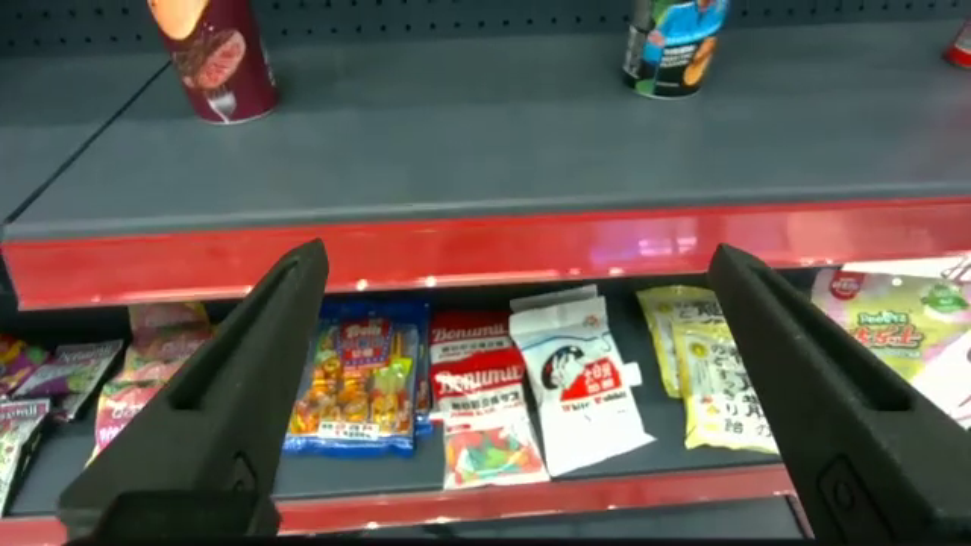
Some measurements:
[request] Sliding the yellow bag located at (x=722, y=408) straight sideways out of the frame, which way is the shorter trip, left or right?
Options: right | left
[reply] right
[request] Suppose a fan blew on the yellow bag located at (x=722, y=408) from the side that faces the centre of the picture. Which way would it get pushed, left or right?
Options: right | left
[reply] right
